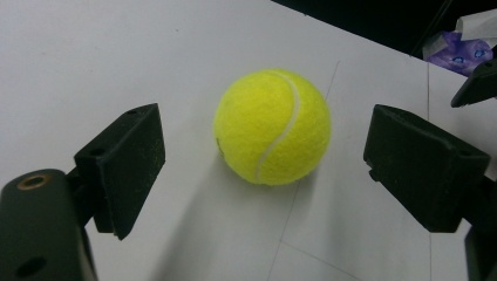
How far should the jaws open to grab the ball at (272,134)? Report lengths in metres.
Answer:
0.061 metres
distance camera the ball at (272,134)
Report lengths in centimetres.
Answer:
11.7 centimetres
